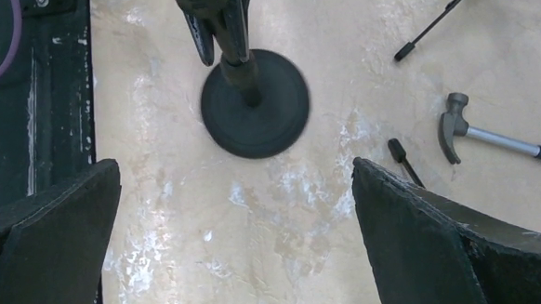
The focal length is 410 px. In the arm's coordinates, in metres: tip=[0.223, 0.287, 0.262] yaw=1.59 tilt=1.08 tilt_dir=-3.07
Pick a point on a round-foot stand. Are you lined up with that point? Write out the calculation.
Round-foot stand: pixel (257, 131)
Where the gripper would land if lowered vertically: (263, 192)
Gap right in the picture: about -0.005 m
Gap up in the picture: about 0.057 m
Picture right, in the arm's axes = (cos(yaw), sin(yaw)) = (cos(1.59), sin(1.59)) = (-0.019, 1.000)
Picture up, in the arm's axes = (-sin(yaw), cos(yaw)) = (-1.000, -0.019)
Move = gap right * picture right + gap up * picture up = -0.005 * (-0.019, 1.000) + 0.057 * (-1.000, -0.019) = (-0.057, -0.006) m
Target = tip + move = (0.223, 0.287) + (-0.057, -0.006) = (0.166, 0.281) m
Length of the move = sqrt((-0.057)^2 + (-0.006)^2) = 0.057 m
Lined up (within 0.02 m)? 0.057 >= 0.02, so no
